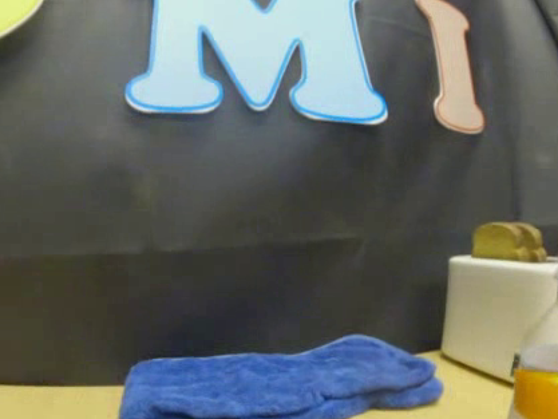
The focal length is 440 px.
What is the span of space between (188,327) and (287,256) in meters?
0.165

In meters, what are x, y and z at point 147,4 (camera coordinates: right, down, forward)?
(-0.170, -0.335, 0.521)

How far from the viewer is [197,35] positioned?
54.0cm

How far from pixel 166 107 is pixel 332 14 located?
325mm

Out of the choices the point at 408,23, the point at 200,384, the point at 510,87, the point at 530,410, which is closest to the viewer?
the point at 530,410

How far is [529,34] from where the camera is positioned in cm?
77.6

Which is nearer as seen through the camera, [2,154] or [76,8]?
[2,154]

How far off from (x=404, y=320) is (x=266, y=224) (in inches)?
10.89

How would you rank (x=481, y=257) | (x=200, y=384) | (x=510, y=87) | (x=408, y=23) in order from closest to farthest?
1. (x=200, y=384)
2. (x=481, y=257)
3. (x=408, y=23)
4. (x=510, y=87)

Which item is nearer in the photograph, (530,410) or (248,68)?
(530,410)

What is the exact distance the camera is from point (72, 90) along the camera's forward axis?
0.478 meters

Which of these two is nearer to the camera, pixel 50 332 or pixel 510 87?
pixel 50 332

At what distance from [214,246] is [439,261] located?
0.358 m

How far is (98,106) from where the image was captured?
488mm

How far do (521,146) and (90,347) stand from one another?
0.825 m

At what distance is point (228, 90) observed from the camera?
547 millimetres

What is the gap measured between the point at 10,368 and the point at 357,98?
640mm

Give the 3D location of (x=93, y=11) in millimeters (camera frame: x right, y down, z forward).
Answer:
(-241, -321, 494)

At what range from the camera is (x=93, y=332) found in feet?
1.524

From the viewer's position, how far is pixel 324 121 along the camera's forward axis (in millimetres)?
589

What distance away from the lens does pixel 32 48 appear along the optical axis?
1.517 ft

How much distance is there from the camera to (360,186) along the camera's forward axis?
600 millimetres

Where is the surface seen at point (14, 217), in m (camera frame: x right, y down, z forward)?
(-0.314, 0.004, 0.440)
